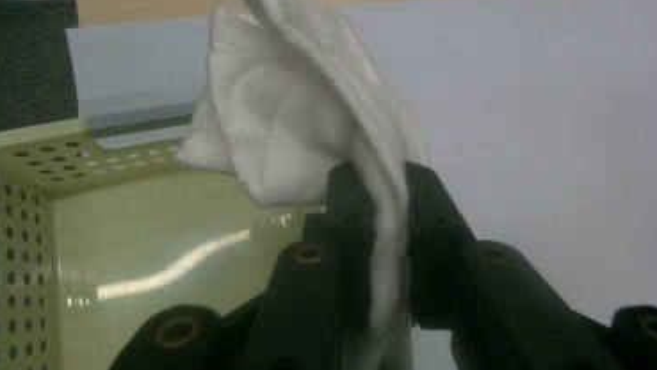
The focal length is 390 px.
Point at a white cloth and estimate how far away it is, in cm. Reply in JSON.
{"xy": [301, 111], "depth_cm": 10.9}
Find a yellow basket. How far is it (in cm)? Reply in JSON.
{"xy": [113, 235], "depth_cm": 31.4}
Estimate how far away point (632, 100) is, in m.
0.479
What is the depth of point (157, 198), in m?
0.330
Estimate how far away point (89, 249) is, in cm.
30.7
